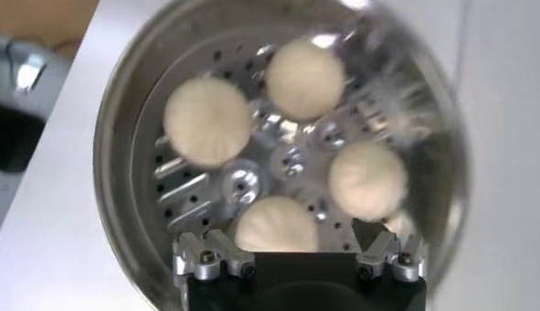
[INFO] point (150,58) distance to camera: 23.4cm
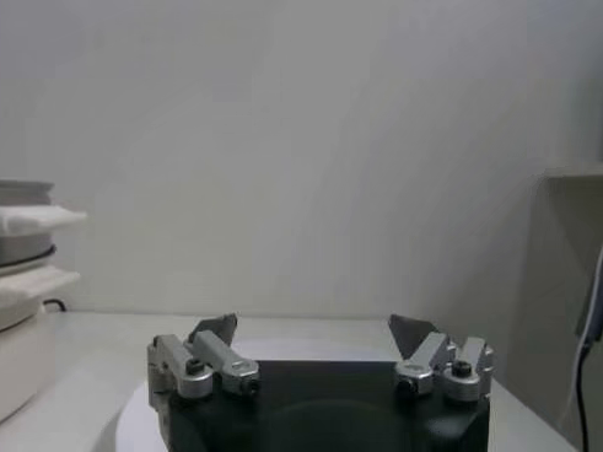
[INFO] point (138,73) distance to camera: 64.6cm
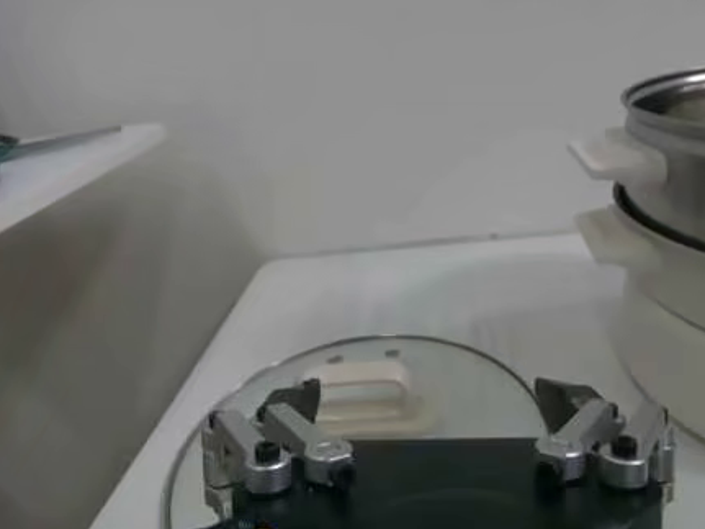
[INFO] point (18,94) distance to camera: 70.5cm
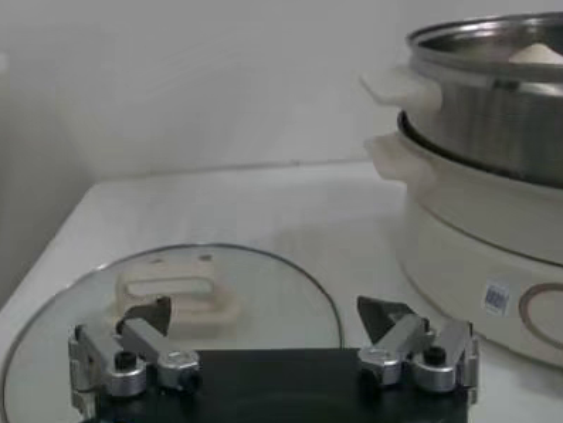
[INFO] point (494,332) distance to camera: 36.6cm
